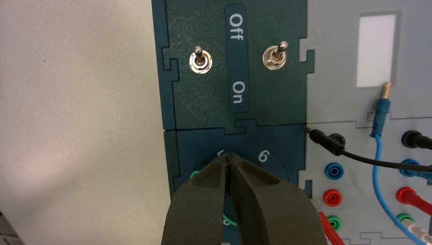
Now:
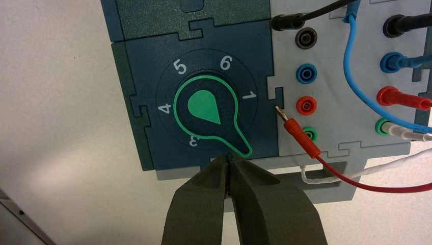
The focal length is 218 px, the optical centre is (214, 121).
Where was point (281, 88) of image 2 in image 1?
[311, 180]
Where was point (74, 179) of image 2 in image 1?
[92, 229]
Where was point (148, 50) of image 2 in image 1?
[196, 140]
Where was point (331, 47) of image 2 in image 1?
[356, 151]
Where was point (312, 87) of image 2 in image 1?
[338, 183]
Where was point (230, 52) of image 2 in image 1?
[268, 148]
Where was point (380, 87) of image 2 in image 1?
[400, 186]
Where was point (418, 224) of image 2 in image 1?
out of view
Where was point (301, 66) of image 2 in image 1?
[329, 164]
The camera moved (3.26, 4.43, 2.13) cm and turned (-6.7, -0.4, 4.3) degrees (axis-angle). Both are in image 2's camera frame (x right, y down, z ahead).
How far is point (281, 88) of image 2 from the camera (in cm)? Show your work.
In image 1: (311, 180)
Lens distortion: small
Corrected for the turn = (311, 180) rotated by (6.7, 0.4, -4.3) degrees = (314, 146)
Shift in y = 146 − 88 = 58 px
Pixels from centre = 146 − 121 = 25 px
Depth = (focal length × move down − pixels from centre × move ahead) / shift = (218 × 4.43 − 25 × 2.13) / 58 = (965.74 − 53.25) / 58 = 912.49 / 58 = 15.7 cm
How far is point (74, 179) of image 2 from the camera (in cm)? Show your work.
In image 1: (92, 229)
Lens distortion: small
Corrected for the turn = (92, 229) rotated by (6.7, 0.4, -4.3) degrees = (107, 207)
Shift in x = 107 − 74 = 33 px
Pixels from centre = 107 − 214 = -107 px
Depth = (focal length × move right − pixels from centre × move ahead) / shift = (218 × 3.26 − (-107) × 2.13) / 33 = (710.68 − (-227.91)) / 33 = 938.59 / 33 = 28.4 cm
